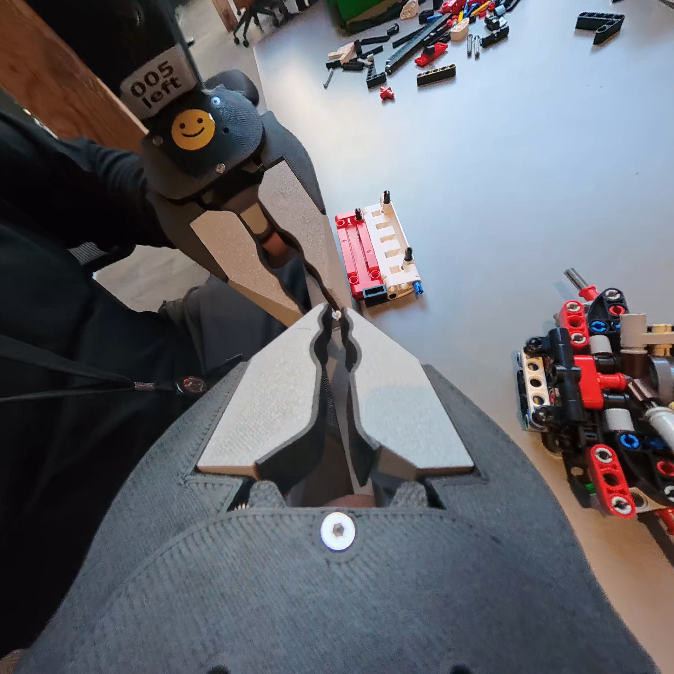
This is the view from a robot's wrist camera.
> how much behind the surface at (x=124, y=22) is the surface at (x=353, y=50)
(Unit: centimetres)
Approximately 28.4 centimetres.
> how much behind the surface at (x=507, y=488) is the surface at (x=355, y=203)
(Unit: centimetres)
Approximately 20.5 centimetres.
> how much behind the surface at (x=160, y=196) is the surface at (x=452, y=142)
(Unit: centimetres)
Approximately 8.9 centimetres.
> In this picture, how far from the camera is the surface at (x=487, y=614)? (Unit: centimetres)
4.1 centimetres from the camera.
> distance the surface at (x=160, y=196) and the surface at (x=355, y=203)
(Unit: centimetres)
My estimate is 16.3 centimetres.
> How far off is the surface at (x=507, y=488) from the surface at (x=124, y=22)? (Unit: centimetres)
Around 20.3 centimetres, point to point.
